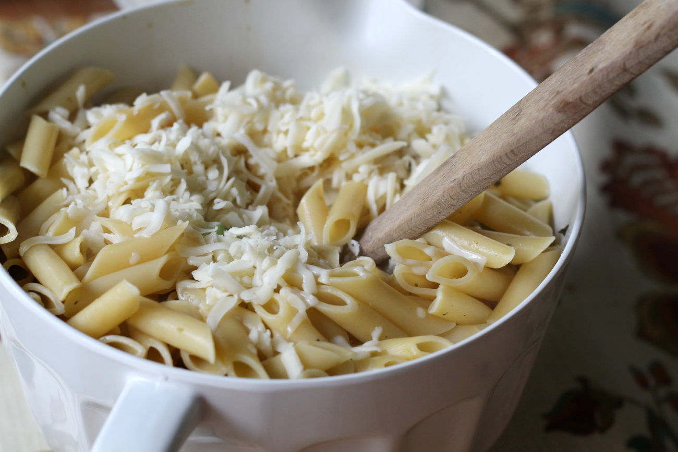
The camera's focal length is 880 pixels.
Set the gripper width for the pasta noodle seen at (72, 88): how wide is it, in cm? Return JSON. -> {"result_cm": 1.2}
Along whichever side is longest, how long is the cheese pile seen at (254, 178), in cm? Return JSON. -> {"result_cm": 17.2}
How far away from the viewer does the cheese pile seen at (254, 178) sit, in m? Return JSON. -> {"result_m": 0.385}
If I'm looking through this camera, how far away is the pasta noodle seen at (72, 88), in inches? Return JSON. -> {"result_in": 15.6}
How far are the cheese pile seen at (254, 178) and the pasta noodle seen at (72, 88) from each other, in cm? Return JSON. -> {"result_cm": 9.3}
